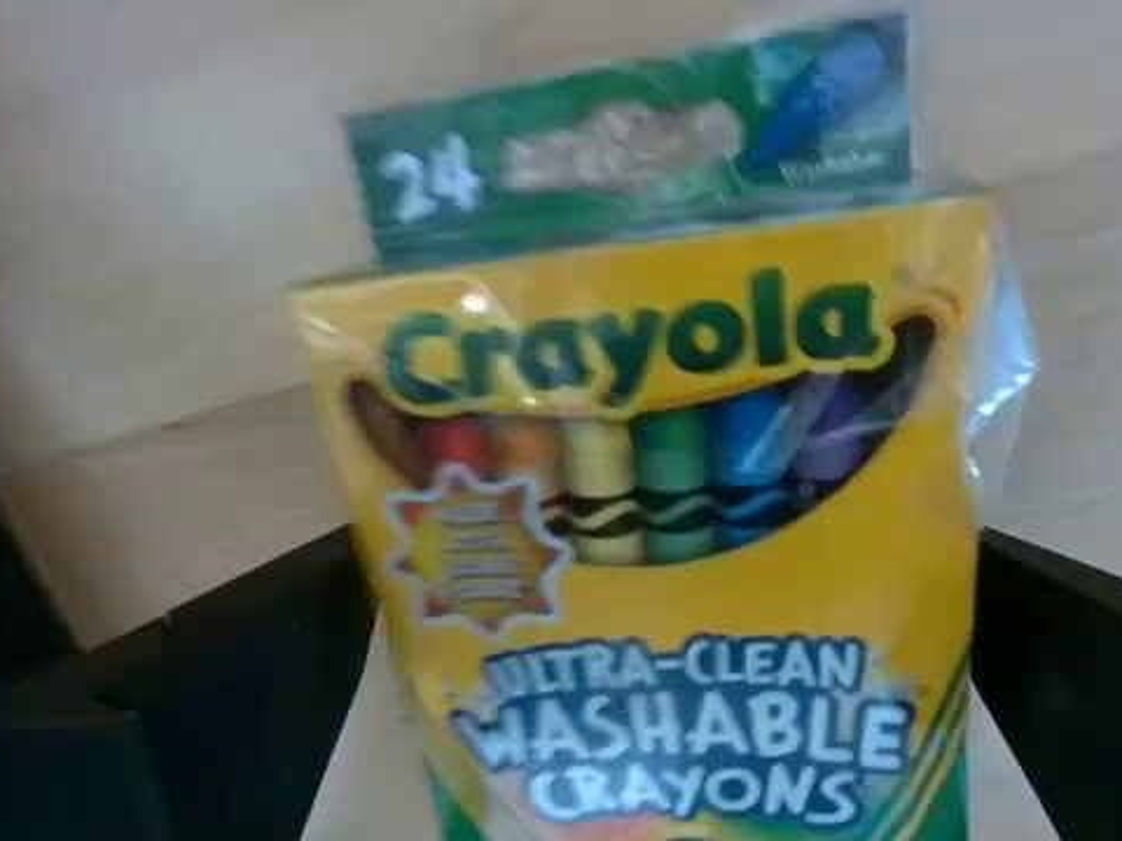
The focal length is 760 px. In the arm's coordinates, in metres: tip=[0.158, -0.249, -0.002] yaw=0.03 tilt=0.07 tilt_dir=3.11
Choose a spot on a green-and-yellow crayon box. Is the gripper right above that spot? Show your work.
Green-and-yellow crayon box: at (648, 424)
Spot straight below the gripper: (649, 559)
Gap right in the picture ≈ -0.001 m
Gap up in the picture ≈ 0.029 m
Picture right, in the arm's axes = (cos(yaw), sin(yaw)) = (cos(0.03), sin(0.03)) = (1.000, 0.030)
Picture up, in the arm's axes = (-sin(yaw), cos(yaw)) = (-0.030, 1.000)
Move = gap right · picture right + gap up · picture up = -0.001 · (1.000, 0.030) + 0.029 · (-0.030, 1.000) = (-0.002, 0.029) m
Goal = tip + move = (0.158, -0.249) + (-0.002, 0.029) = (0.156, -0.220) m
Length of the move = √((-0.002)² + 0.029²) = 0.029 m
Lined up (within 0.02 m)? 0.029 ≥ 0.02, so no
